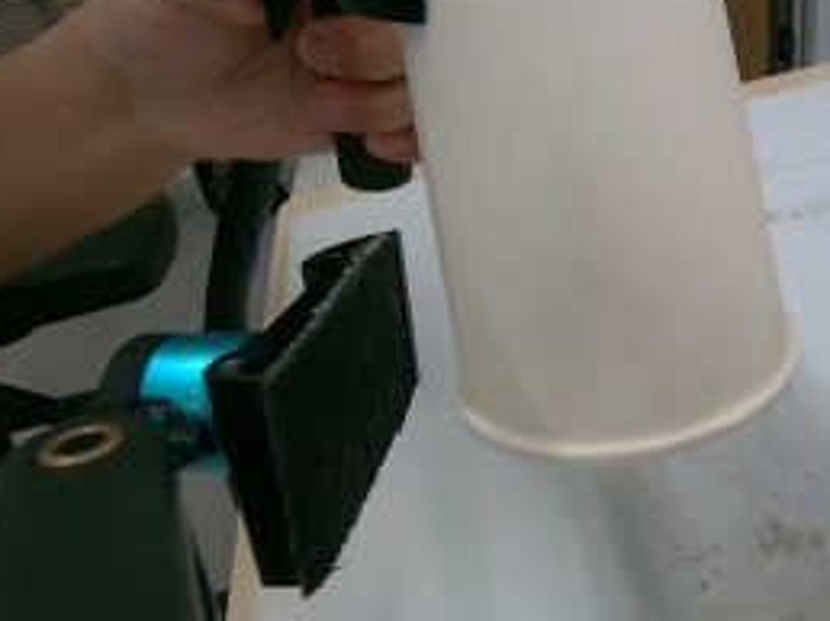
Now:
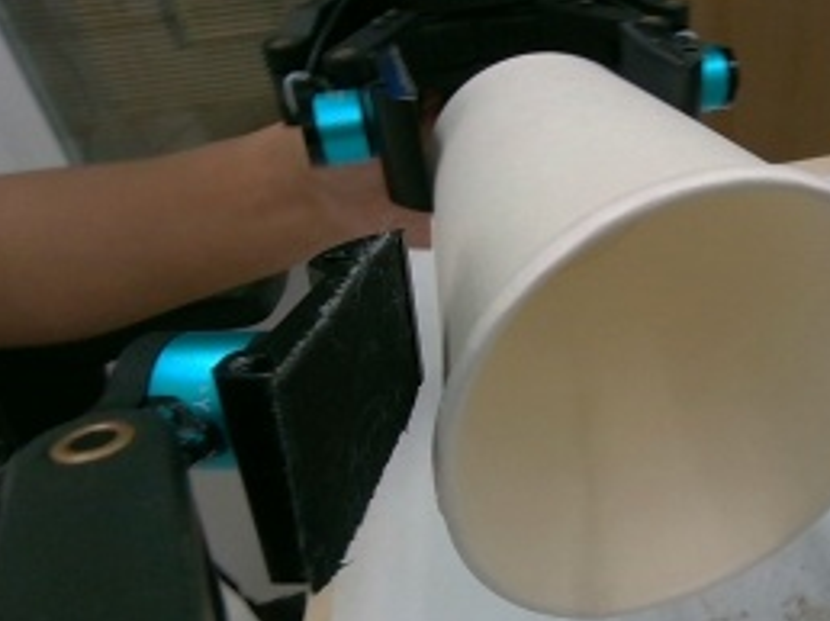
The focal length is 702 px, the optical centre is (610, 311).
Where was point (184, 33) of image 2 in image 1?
[56, 13]
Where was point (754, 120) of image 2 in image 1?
hidden
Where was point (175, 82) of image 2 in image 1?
hidden
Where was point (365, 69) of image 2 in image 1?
out of view
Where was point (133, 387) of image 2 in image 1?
on the gripper
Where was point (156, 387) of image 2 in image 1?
on the gripper
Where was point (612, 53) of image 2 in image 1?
out of view
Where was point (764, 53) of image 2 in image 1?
out of view
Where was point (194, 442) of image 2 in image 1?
on the gripper
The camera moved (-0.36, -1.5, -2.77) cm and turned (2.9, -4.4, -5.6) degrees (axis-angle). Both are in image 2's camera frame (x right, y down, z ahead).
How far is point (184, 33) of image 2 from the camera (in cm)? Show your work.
Match in image 1: (56, 13)
Lens distortion: small
Without the rotation = (56, 13) rotated by (-2.9, 4.4, 5.6) degrees = (176, 22)
Disparity in y = 22 - 33 = -11 px
Pixels from centre = 22 - 311 = -289 px
Depth = (focal length * move down - pixels from centre * move ahead) / disparity = (702 * (-1.5) - (-289) * (-2.77)) / (-11) = (-1053 - 800.53) / (-11) = -1853.53 / (-11) = 168.5 cm
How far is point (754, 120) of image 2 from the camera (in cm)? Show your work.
Match in image 1: hidden, so can't triangulate
Estimated depth ~ 200.8 cm
